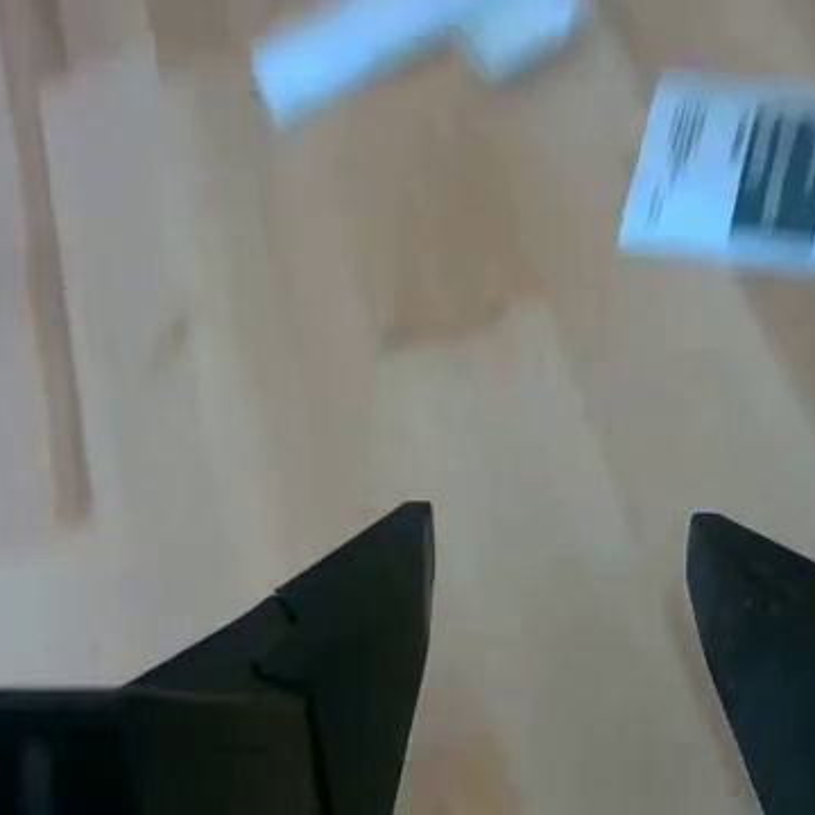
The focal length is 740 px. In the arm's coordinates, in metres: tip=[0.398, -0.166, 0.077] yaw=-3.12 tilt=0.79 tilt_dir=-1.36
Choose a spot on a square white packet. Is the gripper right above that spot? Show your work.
Square white packet: at (757, 177)
Where the gripper would land: (586, 607)
Error right in the picture ≈ 0.048 m
Error up in the picture ≈ 0.101 m
Picture right, in the arm's axes = (cos(yaw), sin(yaw)) = (cos(-3.12), sin(-3.12)) = (-1.000, -0.022)
Picture up, in the arm's axes = (-sin(yaw), cos(yaw)) = (0.022, -1.000)
Move = error right * picture right + error up * picture up = 0.048 * (-1.000, -0.022) + 0.101 * (0.022, -1.000) = (-0.046, -0.102) m
New position = tip + move = (0.398, -0.166) + (-0.046, -0.102) = (0.352, -0.268) m
Length of the move = sqrt((-0.046)^2 + (-0.102)^2) = 0.112 m
Lined up (within 0.02 m)? 0.112 >= 0.02, so no
